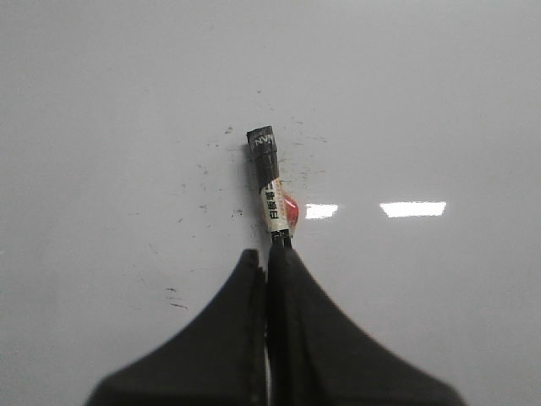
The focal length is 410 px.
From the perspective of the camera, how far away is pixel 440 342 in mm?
322

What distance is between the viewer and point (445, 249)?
33.0 centimetres

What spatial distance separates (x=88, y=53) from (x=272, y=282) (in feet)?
1.050

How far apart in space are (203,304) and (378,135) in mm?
196

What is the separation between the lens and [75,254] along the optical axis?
33.4 cm

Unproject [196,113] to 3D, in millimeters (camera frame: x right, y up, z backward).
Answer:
(-62, 59, -346)

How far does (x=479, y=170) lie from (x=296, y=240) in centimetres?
15.9

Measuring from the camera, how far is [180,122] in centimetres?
34.5

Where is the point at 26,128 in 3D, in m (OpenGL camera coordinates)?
(-0.203, 0.046, -0.347)

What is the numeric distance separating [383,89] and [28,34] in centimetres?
30.6

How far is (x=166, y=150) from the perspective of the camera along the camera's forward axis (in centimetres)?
34.2

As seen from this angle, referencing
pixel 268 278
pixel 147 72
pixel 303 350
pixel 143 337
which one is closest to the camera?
pixel 303 350

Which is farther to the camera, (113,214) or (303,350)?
(113,214)

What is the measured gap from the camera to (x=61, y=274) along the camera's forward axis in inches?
13.11

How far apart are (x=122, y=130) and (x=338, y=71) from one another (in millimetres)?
187

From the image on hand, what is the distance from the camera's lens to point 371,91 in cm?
34.6

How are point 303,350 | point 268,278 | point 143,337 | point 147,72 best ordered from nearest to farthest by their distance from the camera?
point 303,350 → point 268,278 → point 143,337 → point 147,72

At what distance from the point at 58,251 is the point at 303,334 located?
31.3cm

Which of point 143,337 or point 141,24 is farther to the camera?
point 141,24

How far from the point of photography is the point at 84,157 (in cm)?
34.3

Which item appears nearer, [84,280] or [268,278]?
[268,278]

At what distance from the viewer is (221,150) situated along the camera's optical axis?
341 millimetres

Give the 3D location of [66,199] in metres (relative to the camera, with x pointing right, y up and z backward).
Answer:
(-0.166, -0.012, -0.339)
